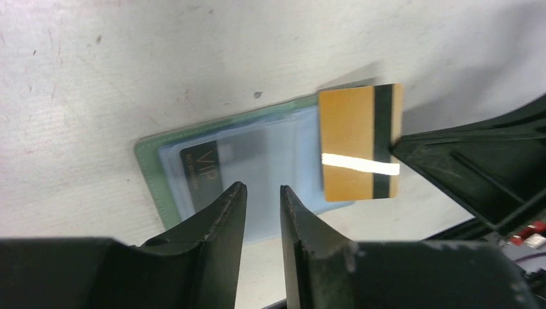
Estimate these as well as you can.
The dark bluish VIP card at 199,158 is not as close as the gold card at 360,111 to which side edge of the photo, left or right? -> right
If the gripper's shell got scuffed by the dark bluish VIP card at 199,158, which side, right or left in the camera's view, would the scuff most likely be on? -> left
